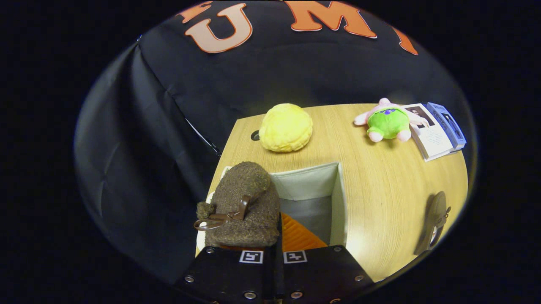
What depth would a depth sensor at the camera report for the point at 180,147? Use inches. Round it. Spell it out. twenty-five inches
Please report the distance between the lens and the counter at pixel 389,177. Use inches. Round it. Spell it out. eleven inches
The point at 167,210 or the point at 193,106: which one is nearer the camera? the point at 167,210
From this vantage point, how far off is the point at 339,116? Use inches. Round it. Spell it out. eighteen inches
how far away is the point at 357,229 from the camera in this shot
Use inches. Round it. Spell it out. nine inches
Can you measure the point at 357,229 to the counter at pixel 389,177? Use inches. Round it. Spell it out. seven inches
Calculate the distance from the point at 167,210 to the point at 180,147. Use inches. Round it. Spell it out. sixteen inches
